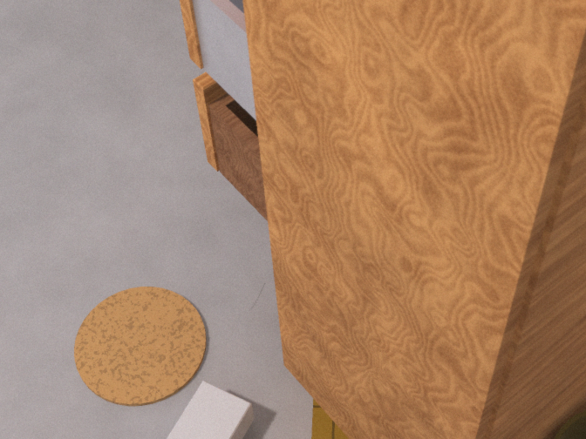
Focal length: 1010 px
<question>From the camera, how far is the coaster at <139, 346>?</question>
<answer>Around 78.1 centimeters</answer>
<question>How far off is the spot at pixel <455, 121> from whoever took this picture?</question>
<answer>Around 36.9 centimeters</answer>
<question>What distance is the spot at pixel <81, 330> from the camera at?</question>
<answer>Around 79.1 centimeters</answer>
<question>closer to camera: the spot at pixel <262, 221> or the spot at pixel <244, 401>?</question>
<answer>The spot at pixel <244, 401></answer>
<question>I need to know if the spot at pixel <132, 233> is closer than 40 centimeters to the camera. Return a boolean.</question>
<answer>False</answer>
<question>Give me the direct distance from the spot at pixel <262, 221> to the coaster at <139, 346>.</question>
<answer>Around 15.0 centimeters</answer>
